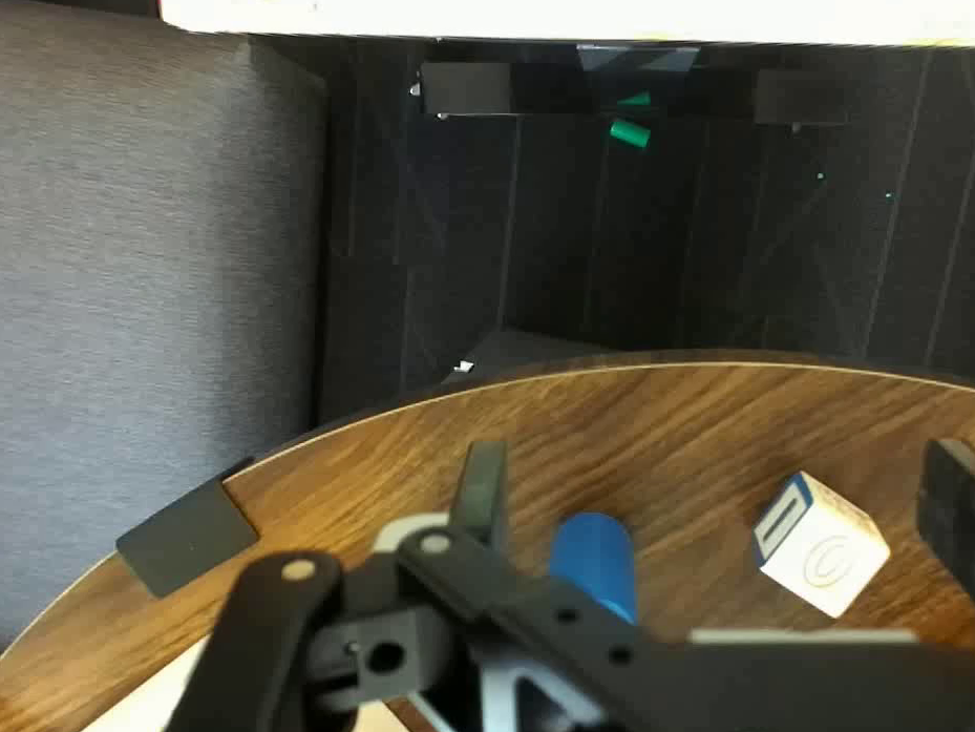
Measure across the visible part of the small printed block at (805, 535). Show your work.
Physical size ≈ 3.8 cm
Edge pixels: (768, 509), (868, 581)
Apparent size = √((868 - 768)² + (581 - 509)²) = 123 px
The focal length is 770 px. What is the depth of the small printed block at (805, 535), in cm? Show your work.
Depth = focal length · physical size / apparent size = 770 · 3.8 / 123 = 23.8 cm
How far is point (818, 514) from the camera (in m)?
0.241
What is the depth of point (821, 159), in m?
1.074
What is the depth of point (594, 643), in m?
0.086
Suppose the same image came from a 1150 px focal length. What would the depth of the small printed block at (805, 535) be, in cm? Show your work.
Depth = focal length · physical size / apparent size = 1150 · 3.8 / 123 = 35.5 cm
